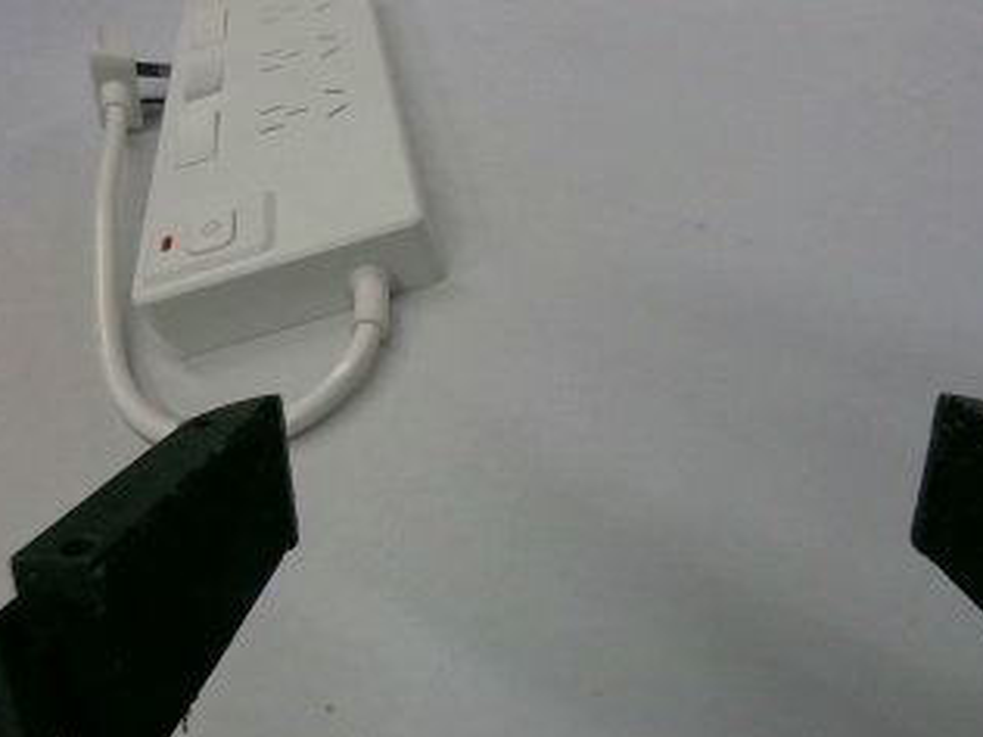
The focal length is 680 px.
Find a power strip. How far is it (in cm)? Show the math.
Pixel: (287, 197)
Edge pixels: (150, 188), (403, 122)
Apparent span = √((403 − 150)² + (188 − 122)²) = 261 px
Physical span ≈ 8.6 cm
Depth = focal length × physical span ÷ apparent span = 680 × 8.6 ÷ 261 = 22.4 cm
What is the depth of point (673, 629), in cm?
13.8
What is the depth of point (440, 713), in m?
0.14
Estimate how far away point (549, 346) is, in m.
0.19
